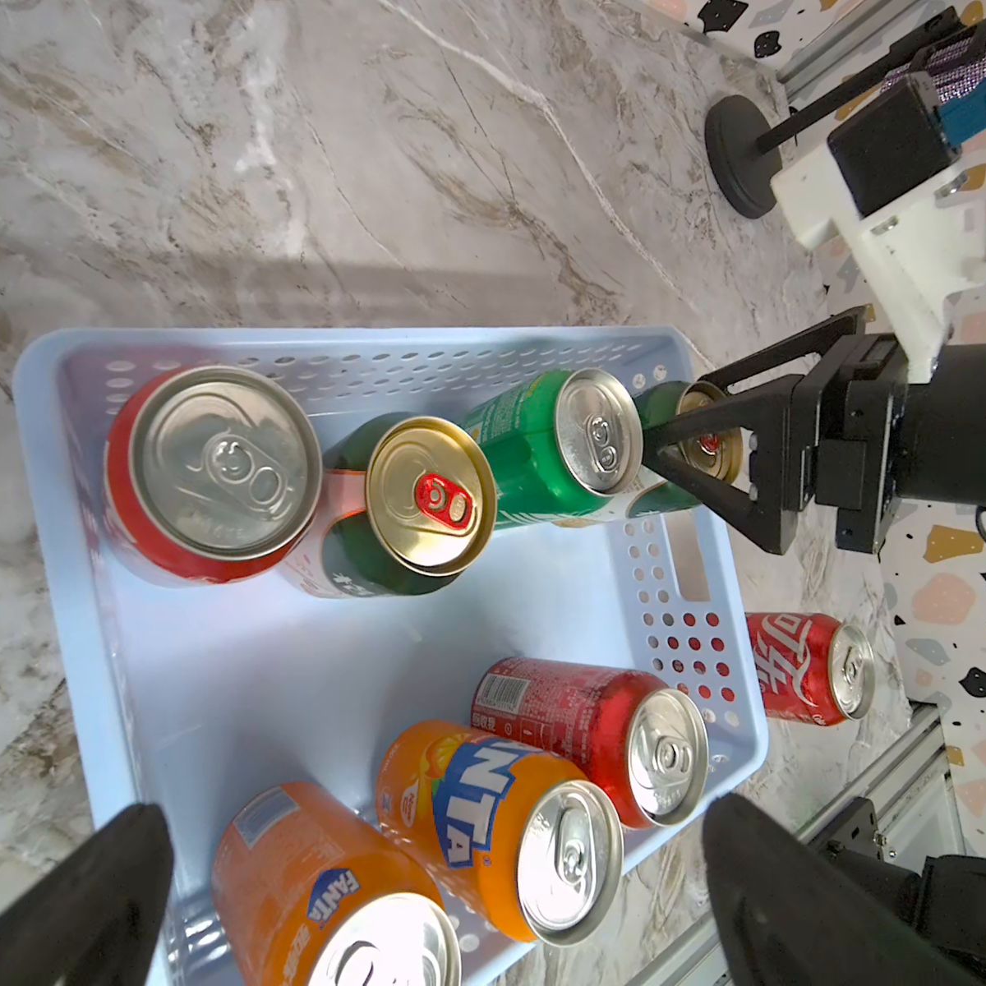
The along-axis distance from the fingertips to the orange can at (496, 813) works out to 7.6 centimetres.
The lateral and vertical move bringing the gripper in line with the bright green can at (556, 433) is 5.1 centimetres right and 1.2 centimetres up.
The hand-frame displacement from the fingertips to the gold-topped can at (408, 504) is 0.9 centimetres left, 0.4 centimetres up and 11.0 centimetres forward.
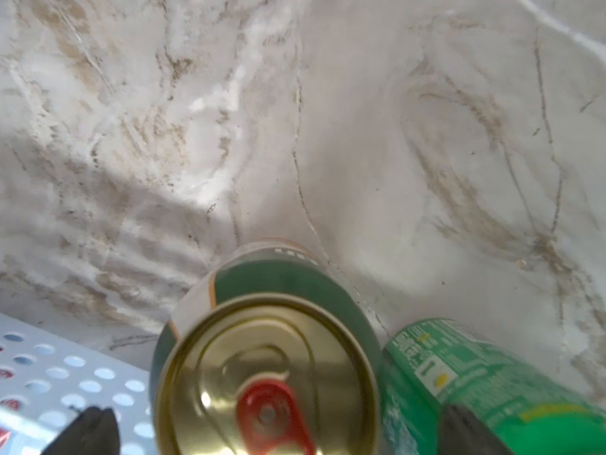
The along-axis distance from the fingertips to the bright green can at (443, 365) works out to 5.3 centimetres.
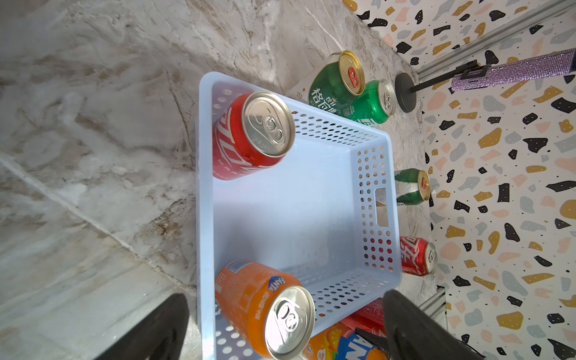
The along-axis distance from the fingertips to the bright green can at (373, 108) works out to 26.0 centimetres.
